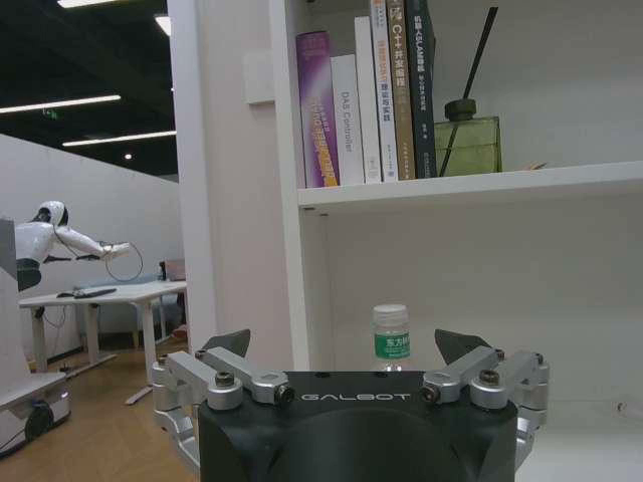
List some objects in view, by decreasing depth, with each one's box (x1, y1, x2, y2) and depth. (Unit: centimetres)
white desk: [19, 281, 187, 405]; 285.5 cm
white humanoid robot: [0, 201, 130, 458]; 216.7 cm
white bookshelf: [270, 0, 643, 474]; 62.9 cm
green glass bottle: [435, 98, 501, 177]; 52.6 cm
purple book: [296, 32, 340, 188]; 49.2 cm
white book: [331, 54, 365, 186]; 48.8 cm
white book: [355, 16, 382, 184]; 47.7 cm
white book: [371, 0, 398, 182]; 47.5 cm
brown book: [386, 0, 416, 180]; 47.2 cm
black book: [406, 0, 437, 179]; 47.0 cm
clear plastic bottle: [373, 304, 411, 372]; 44.8 cm

